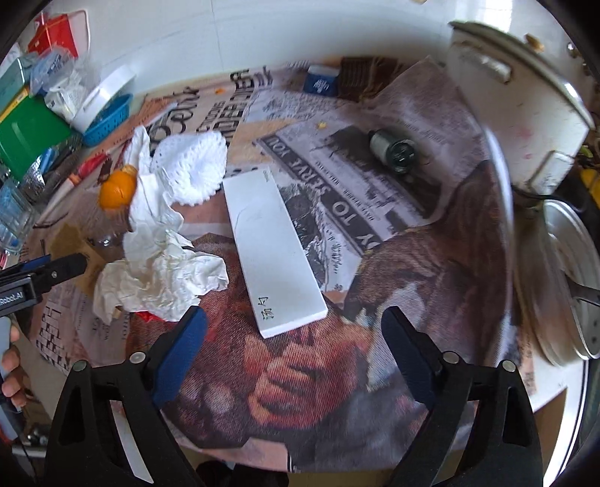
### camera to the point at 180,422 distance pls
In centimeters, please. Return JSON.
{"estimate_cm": 12.2}

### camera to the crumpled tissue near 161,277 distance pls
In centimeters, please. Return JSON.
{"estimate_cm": 14.2}

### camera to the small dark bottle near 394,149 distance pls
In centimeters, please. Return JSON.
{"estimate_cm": 20.8}

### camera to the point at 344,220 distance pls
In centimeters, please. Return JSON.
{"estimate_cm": 20.7}

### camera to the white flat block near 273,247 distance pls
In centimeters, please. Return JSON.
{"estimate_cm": 17.7}

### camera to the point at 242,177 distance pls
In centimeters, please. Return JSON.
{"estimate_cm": 21.7}

